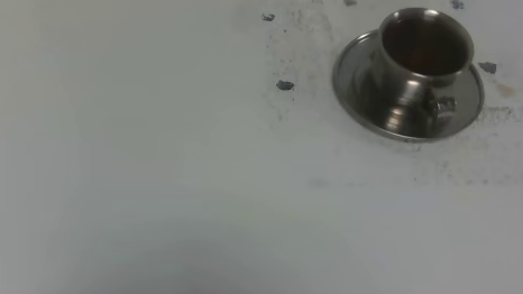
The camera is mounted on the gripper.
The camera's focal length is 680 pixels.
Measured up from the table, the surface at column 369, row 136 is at 0 millimetres.
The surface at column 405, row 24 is 38 millimetres above the table.
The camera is 337 millimetres above the table.
